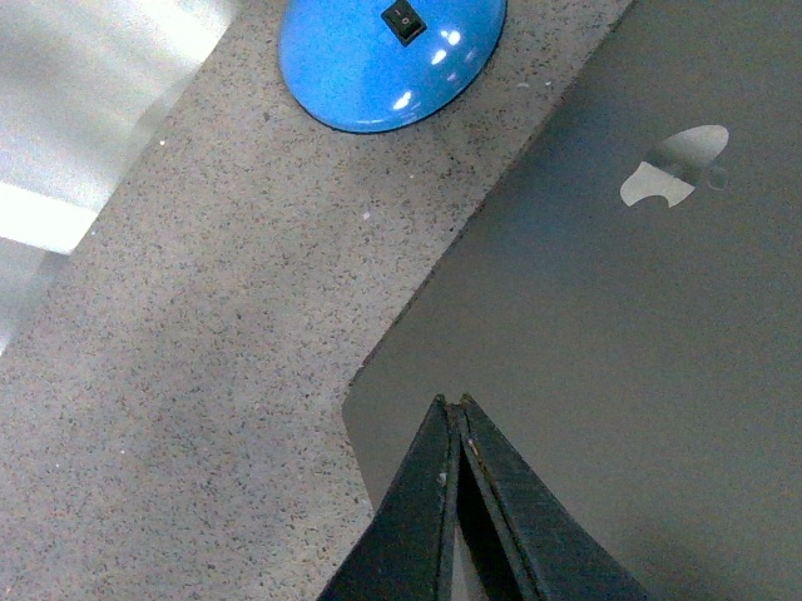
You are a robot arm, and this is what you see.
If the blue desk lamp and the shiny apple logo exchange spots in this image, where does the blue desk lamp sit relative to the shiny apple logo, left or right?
right
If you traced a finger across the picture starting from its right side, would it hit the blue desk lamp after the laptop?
yes
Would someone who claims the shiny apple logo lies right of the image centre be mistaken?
no
